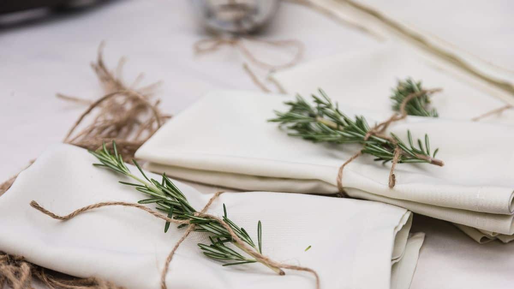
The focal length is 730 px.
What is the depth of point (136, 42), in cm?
66.9
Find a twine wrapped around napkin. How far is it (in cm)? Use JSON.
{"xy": [380, 132], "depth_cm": 43.0}
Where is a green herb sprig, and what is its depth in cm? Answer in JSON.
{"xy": [185, 211], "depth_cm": 38.5}
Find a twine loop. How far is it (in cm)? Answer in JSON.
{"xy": [246, 52], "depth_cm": 63.8}
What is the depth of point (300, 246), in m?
0.378
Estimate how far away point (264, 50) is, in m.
0.645
